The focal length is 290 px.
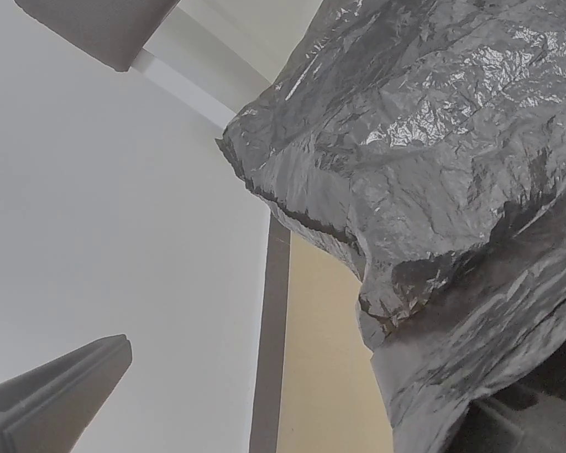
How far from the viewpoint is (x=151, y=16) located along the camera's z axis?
223 millimetres

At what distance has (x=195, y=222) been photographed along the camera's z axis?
2.040 feet

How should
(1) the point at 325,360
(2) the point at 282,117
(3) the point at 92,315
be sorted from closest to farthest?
1. (2) the point at 282,117
2. (3) the point at 92,315
3. (1) the point at 325,360

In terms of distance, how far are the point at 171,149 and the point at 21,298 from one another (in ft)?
1.40

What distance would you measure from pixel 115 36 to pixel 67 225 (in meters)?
0.34

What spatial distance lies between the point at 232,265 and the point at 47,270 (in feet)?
1.30

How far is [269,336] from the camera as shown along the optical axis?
0.70 metres

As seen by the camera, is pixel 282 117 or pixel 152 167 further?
pixel 152 167

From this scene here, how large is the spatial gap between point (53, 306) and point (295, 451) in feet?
2.00

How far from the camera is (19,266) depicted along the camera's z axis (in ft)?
1.10

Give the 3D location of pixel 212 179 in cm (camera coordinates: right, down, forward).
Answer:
(-17.4, -11.6, 68.8)

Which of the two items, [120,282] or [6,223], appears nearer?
[6,223]

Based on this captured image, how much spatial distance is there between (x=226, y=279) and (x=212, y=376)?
217 mm

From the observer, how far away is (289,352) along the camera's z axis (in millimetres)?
721

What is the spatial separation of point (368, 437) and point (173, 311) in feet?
1.55

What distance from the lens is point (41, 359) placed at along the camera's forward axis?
0.33 metres

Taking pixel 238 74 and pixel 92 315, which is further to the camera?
pixel 238 74

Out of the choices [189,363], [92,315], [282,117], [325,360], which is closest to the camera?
[282,117]

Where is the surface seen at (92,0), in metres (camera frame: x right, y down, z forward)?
(-0.180, -0.214, 0.187)

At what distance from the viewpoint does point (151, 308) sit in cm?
49.7

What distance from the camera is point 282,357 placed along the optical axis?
2.362ft

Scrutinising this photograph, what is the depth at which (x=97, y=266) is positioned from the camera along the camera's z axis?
435 millimetres

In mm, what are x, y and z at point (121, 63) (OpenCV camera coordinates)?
(-165, -166, 238)
